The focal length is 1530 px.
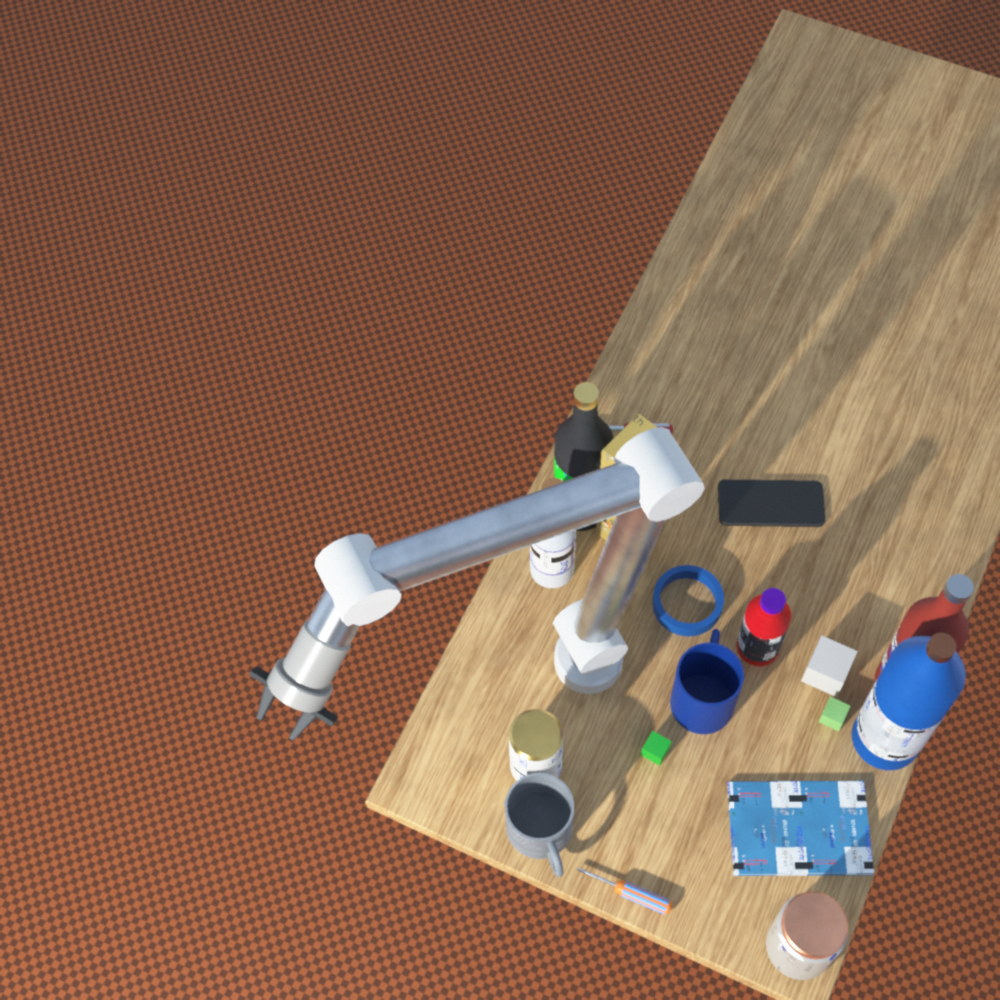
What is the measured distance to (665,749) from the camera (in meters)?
1.933

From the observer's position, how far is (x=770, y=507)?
6.921 ft

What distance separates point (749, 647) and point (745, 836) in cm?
24.0

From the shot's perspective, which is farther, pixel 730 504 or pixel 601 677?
pixel 730 504

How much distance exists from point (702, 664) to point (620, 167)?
1.873 m

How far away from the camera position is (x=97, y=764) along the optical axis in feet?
9.583

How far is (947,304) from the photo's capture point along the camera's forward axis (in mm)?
2268

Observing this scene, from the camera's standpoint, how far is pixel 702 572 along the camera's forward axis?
2049mm

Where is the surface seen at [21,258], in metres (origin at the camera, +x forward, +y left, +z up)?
(3.481, 1.088, 0.549)

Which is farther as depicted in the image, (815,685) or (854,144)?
(854,144)

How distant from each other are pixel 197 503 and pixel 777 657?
1.541 meters

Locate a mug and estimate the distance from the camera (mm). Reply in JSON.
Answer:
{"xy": [707, 684], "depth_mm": 1997}

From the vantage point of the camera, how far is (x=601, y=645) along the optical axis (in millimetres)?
1894

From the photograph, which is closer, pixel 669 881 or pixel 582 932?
pixel 669 881

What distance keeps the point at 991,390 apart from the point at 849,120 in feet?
1.730

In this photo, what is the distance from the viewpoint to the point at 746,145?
241.7cm

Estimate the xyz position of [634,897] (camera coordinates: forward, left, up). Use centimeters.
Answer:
(186.0, -16.3, -48.3)

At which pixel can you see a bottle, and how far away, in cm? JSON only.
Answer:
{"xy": [764, 628], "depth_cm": 191.2}

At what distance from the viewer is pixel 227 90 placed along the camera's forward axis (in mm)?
3700
